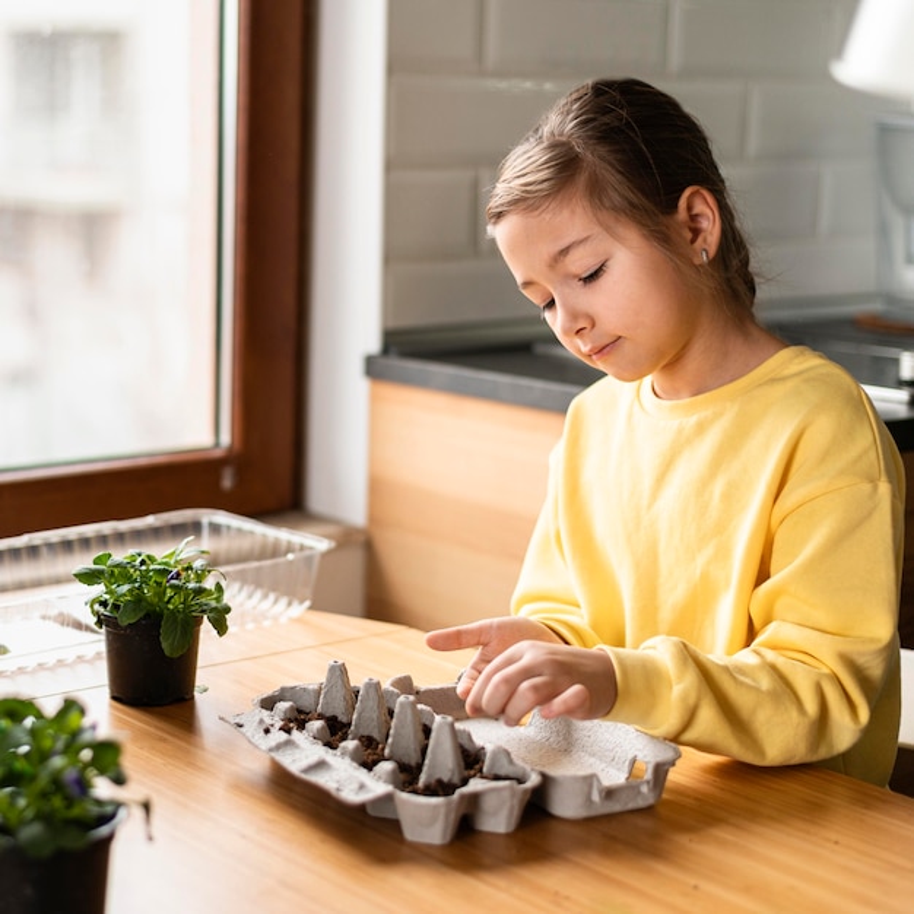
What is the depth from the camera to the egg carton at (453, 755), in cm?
125.0
